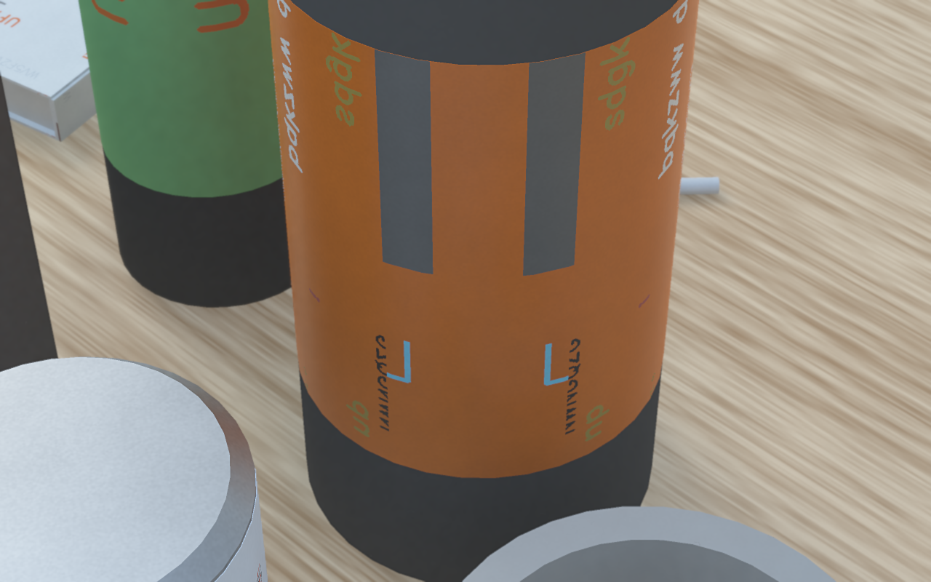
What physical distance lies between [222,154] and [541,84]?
0.16m

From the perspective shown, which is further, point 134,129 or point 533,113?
point 134,129

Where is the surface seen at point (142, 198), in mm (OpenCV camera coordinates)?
(-85, -24, 517)

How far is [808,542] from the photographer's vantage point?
478 millimetres

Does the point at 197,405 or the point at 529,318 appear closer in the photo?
the point at 197,405

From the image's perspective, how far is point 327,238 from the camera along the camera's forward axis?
1.344 ft

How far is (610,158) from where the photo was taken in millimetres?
386

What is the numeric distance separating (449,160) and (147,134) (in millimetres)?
145

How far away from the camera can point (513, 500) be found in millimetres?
447

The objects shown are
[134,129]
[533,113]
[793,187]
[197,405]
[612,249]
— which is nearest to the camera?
[197,405]

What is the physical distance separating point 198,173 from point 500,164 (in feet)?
0.48

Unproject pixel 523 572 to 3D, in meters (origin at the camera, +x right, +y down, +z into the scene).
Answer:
(0.012, 0.059, 0.411)

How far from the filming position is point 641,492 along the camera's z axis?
0.48 metres

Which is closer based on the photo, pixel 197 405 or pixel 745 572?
pixel 197 405

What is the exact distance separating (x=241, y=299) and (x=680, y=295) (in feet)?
0.40

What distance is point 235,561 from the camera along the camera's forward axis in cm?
32.7

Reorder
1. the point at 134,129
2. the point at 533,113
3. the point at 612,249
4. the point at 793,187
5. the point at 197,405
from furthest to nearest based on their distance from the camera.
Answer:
the point at 793,187
the point at 134,129
the point at 612,249
the point at 533,113
the point at 197,405

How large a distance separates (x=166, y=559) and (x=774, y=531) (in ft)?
0.67

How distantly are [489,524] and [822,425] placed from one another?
10.4cm

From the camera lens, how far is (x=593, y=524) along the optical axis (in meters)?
0.42

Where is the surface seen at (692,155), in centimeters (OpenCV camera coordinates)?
(6.8, -4.0, 58.6)

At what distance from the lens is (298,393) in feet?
1.69

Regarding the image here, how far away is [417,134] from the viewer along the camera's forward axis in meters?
0.38
